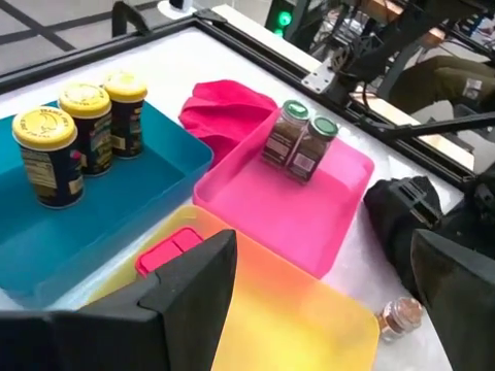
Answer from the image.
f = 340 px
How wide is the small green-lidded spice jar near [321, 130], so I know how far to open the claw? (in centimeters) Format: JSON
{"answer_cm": 4.1}
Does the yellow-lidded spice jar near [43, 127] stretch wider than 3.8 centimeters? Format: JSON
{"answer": true}
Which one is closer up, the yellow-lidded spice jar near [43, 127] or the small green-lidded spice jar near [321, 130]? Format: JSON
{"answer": "yellow-lidded spice jar"}
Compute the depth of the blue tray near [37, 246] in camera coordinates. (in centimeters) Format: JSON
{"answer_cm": 35.1}
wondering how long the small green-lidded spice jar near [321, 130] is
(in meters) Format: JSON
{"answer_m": 0.108}
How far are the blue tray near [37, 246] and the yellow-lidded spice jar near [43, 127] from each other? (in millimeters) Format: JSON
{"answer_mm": 130}
